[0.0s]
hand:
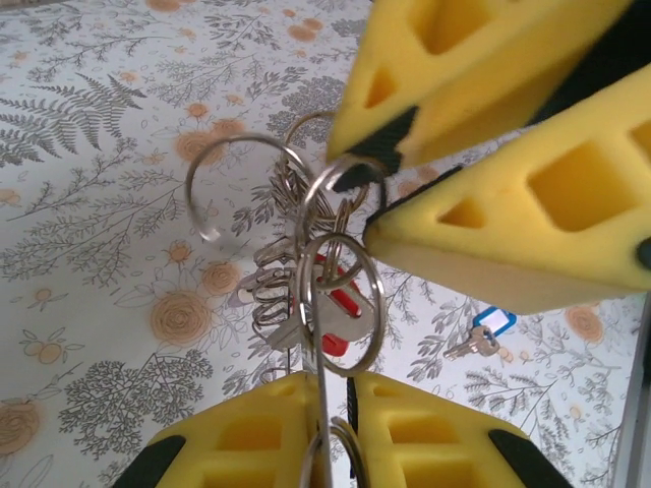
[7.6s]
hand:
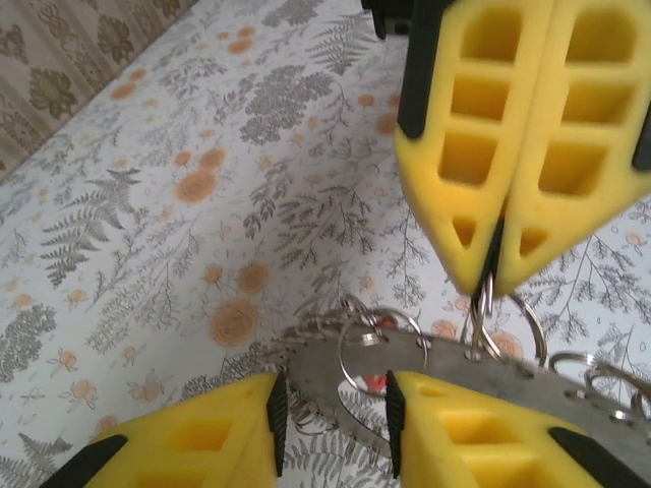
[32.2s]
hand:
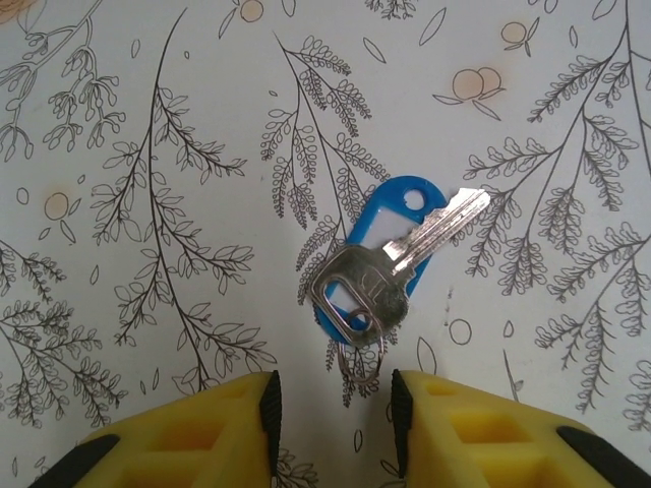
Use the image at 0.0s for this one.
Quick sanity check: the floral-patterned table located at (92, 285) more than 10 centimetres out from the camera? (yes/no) yes
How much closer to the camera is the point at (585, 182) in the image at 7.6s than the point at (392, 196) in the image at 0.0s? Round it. 32 centimetres
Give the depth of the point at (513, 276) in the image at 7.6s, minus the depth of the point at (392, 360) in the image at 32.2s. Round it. -2 centimetres
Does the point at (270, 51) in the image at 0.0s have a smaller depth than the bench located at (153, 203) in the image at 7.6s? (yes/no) no
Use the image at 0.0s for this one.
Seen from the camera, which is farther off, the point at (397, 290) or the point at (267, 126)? the point at (267, 126)
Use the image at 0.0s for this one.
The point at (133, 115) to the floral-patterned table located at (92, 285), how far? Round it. approx. 18 centimetres
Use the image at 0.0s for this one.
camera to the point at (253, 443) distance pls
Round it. approx. 7 centimetres
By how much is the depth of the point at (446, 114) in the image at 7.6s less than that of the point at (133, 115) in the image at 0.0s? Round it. 29 centimetres
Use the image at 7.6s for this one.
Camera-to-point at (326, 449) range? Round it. approx. 25 centimetres
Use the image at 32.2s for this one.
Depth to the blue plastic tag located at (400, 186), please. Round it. approx. 11 centimetres
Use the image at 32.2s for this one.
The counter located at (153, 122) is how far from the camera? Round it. approx. 13 centimetres
